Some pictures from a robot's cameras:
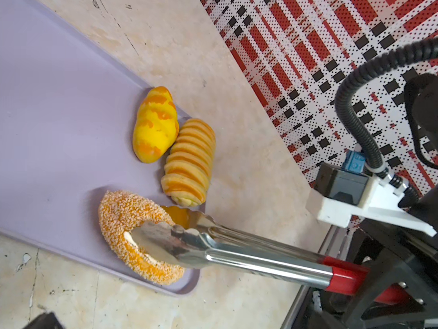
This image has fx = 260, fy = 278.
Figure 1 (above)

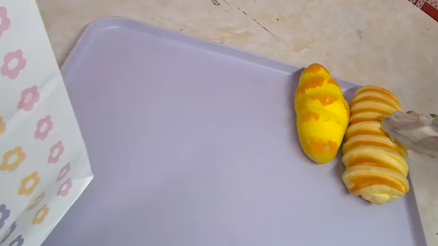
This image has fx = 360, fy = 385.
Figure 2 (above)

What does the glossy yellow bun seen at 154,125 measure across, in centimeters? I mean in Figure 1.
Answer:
6.0 cm
